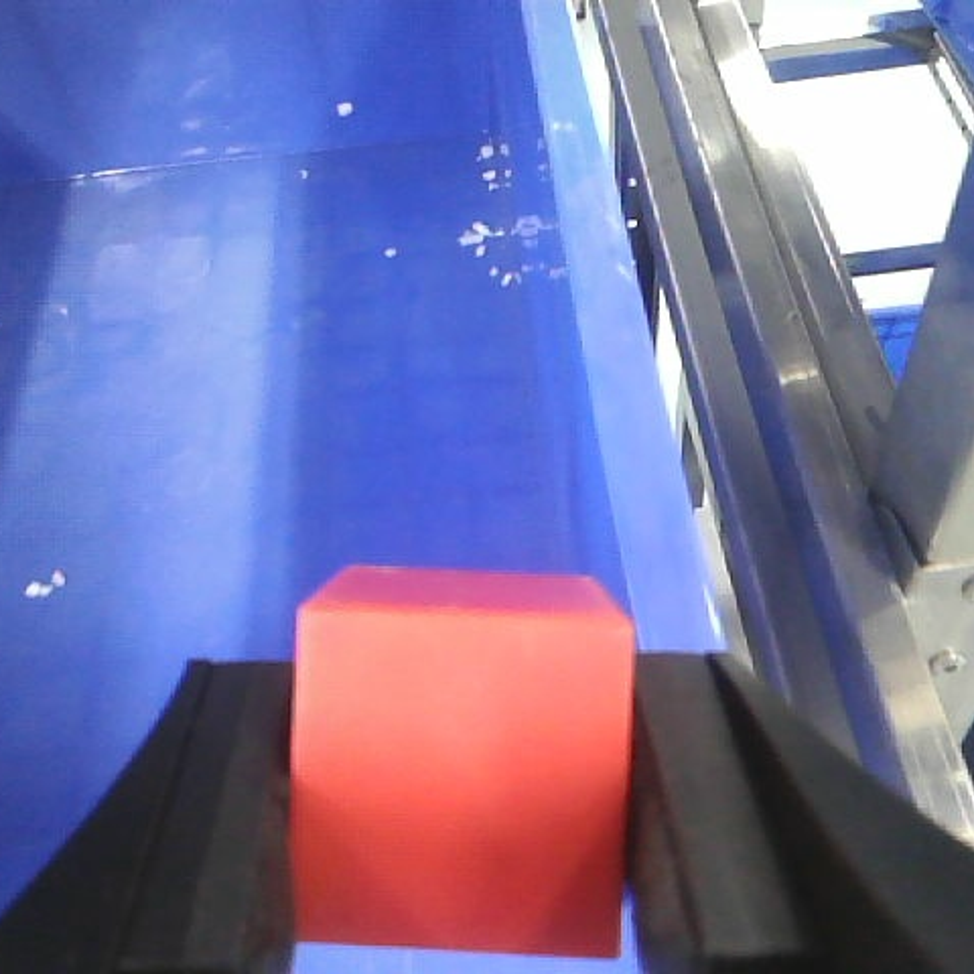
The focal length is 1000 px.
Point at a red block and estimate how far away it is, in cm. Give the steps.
Location: (461, 790)
Edge pixels: (290, 754), (629, 770)
Span in the image = sqrt((629 - 290)^2 + (770 - 754)^2) = 339 px
Real span: about 3.3 cm
Depth = focal length * real span / span in the image = 1000 * 3.3 / 339 = 9.7 cm
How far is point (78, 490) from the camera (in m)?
0.44
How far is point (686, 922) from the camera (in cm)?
7.5
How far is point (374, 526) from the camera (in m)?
0.42
